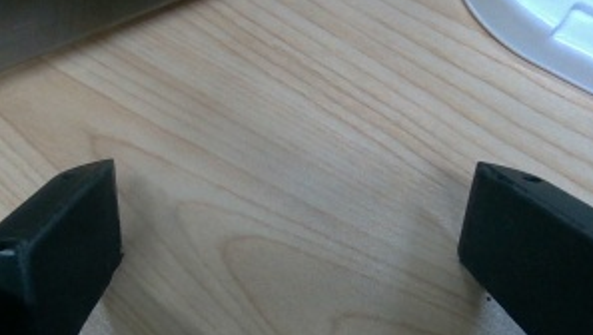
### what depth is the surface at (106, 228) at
About 7.8 cm.

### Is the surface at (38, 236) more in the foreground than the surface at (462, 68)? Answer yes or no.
Yes.

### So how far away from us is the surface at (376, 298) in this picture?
About 9.8 cm.

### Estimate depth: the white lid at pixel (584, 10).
About 13.0 cm.

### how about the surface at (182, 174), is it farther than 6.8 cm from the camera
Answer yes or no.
Yes.

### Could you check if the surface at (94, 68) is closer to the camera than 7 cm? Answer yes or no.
No.

